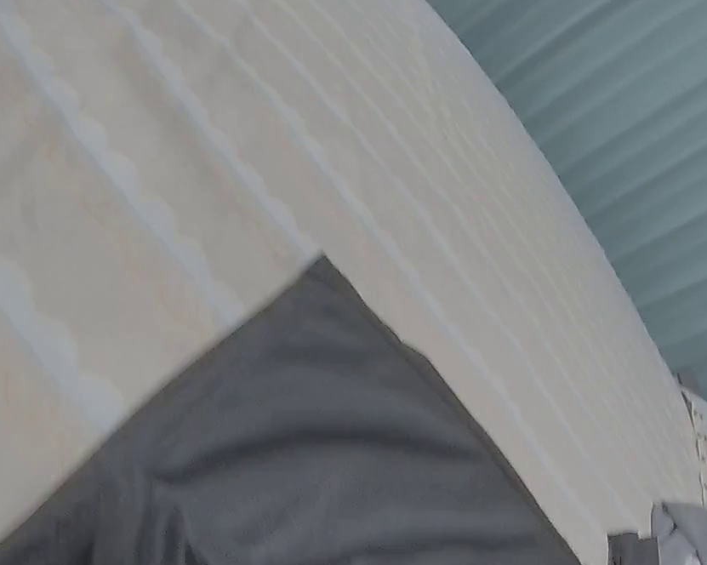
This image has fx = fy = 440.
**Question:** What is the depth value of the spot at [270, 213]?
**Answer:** 26.3cm

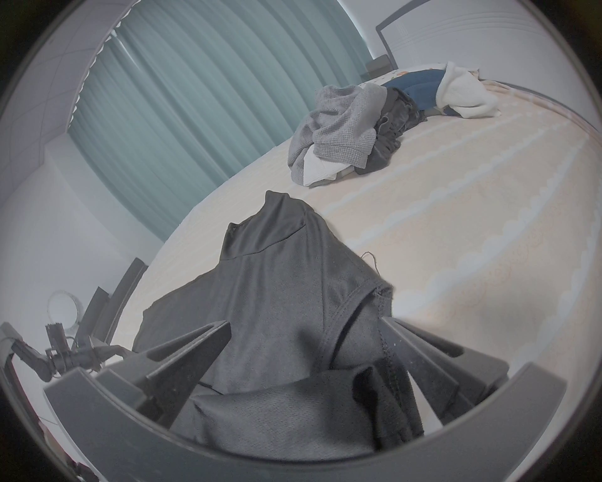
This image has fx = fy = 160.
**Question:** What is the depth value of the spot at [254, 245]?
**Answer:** 23.4cm

